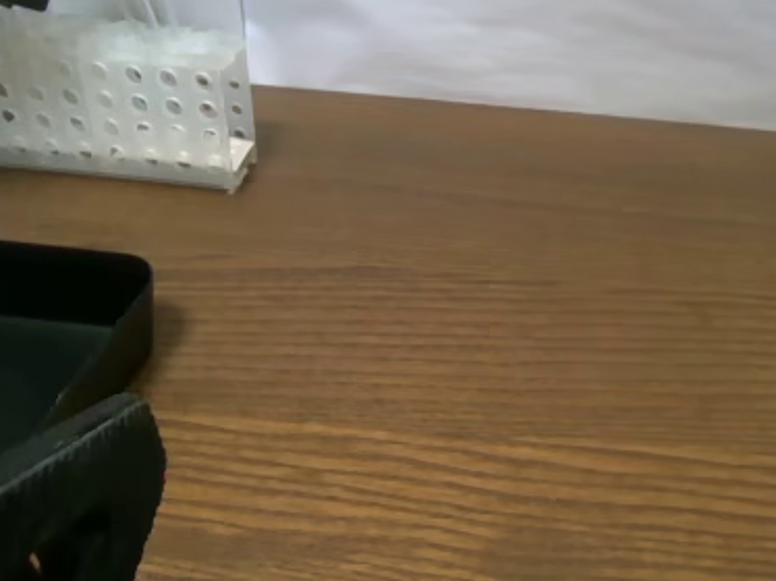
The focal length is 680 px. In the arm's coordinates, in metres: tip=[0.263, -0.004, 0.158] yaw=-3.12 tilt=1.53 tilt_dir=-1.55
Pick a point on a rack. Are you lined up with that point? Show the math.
Rack: pixel (96, 98)
Going straight down, the gripper lands: below the image
Offset right in the image ≈ -0.248 m
Offset up in the image ≈ 0.339 m
Image right, in the arm's axes = (cos(yaw), sin(yaw)) = (cos(-3.12), sin(-3.12)) = (-1.000, -0.022)
Image up, in the arm's axes = (-sin(yaw), cos(yaw)) = (0.022, -1.000)
Move = offset right × image right + offset up × image up = -0.248 × (-1.000, -0.022) + 0.339 × (0.022, -1.000) = (0.255, -0.334) m
Goal = tip + move = (0.263, -0.004) + (0.255, -0.334) = (0.518, -0.338) m
Distance to move = √(0.255² + (-0.334)²) = 0.420 m
Lined up (within 0.02 m)? 0.420 ≥ 0.02, so no
